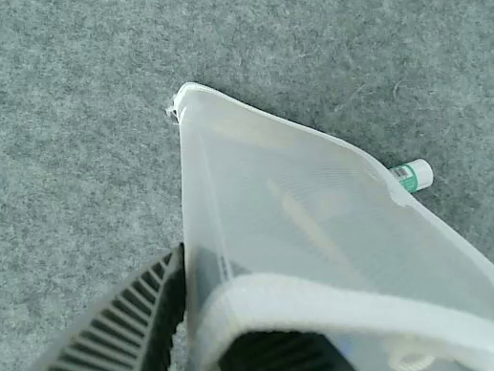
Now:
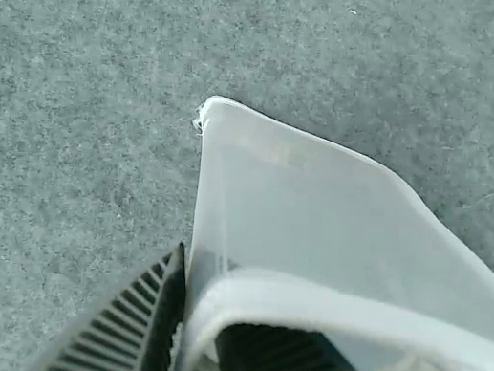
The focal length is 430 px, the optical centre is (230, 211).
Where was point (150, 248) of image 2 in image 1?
[38, 248]
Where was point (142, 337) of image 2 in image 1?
on the gripper
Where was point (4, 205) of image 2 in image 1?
out of view
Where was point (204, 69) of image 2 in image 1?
[31, 56]
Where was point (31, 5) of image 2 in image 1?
out of view
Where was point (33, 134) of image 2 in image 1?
out of view
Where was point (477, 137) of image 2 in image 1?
[331, 37]
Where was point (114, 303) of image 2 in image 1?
on the gripper
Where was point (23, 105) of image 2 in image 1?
out of view
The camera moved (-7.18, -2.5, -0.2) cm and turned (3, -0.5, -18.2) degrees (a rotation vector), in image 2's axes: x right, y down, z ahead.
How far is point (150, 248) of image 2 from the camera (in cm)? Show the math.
In image 1: (38, 248)
Lens distortion: small
With the camera's turn undone = (38, 248) rotated by (-3, 0.5, 18.2) degrees = (37, 209)
Shift in x = 37 - 150 = -113 px
Pixels from centre = 37 - 230 = -193 px
Depth = (focal length * move right - pixels from centre * move ahead) / shift = (430 * (-7.18) - (-193) * (-0.2)) / (-113) = (-3087.4 - 38.6) / (-113) = -3126 / (-113) = 27.7 cm
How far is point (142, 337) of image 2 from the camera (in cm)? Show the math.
In image 1: it moves with the camera, so can't triangulate
Depth by eye: about 9.4 cm
